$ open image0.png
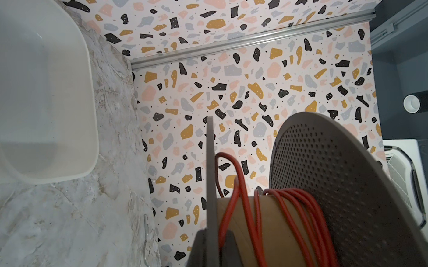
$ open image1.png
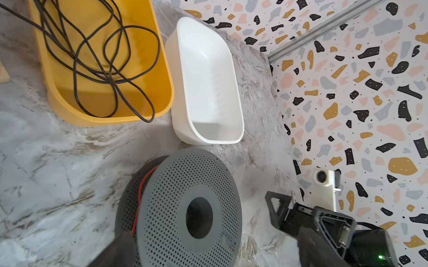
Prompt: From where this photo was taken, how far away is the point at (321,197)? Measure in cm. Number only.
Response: 40.0

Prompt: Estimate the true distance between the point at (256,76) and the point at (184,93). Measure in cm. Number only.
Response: 42.4

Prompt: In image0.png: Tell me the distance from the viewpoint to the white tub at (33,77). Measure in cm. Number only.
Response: 32.1

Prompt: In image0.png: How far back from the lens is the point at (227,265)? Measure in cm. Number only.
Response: 7.2

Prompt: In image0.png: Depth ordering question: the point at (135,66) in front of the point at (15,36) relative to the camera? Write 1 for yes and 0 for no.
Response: 0

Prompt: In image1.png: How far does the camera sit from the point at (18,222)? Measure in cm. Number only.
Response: 22.4

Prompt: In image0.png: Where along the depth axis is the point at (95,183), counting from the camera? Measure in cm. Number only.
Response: 43.3

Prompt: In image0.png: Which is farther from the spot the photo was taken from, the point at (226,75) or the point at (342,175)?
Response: point at (226,75)

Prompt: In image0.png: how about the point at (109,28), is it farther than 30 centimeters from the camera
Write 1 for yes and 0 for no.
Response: 1

